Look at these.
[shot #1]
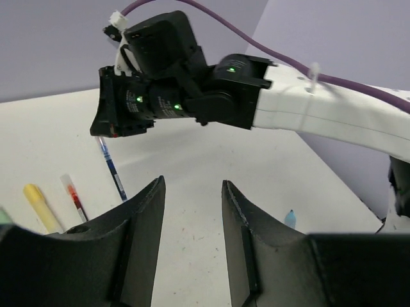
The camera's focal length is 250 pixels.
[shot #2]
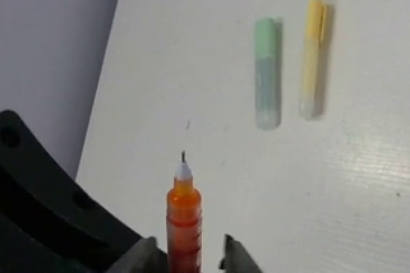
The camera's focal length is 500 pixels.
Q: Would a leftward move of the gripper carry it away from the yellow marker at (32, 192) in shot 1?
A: no
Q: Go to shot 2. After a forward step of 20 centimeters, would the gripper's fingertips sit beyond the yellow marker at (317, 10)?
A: no
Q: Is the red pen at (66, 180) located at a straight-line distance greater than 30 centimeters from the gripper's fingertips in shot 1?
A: yes
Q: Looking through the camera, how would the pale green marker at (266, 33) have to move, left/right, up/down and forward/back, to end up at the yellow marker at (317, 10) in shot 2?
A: 4 centimeters right, then 1 centimeter up, then 4 centimeters back
